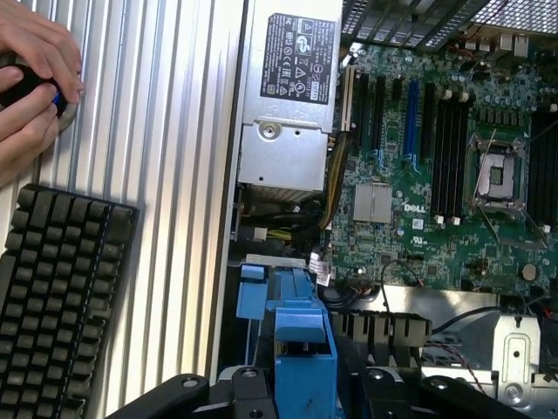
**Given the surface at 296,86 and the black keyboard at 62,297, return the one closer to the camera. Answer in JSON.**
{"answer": "surface at 296,86"}

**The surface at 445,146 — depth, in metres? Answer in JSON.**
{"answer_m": 0.406}

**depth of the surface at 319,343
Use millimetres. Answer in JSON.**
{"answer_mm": 131}

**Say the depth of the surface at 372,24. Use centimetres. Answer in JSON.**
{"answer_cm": 37.5}

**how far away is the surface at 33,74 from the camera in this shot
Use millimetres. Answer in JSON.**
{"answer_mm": 352}

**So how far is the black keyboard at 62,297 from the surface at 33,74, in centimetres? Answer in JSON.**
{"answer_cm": 23.3}

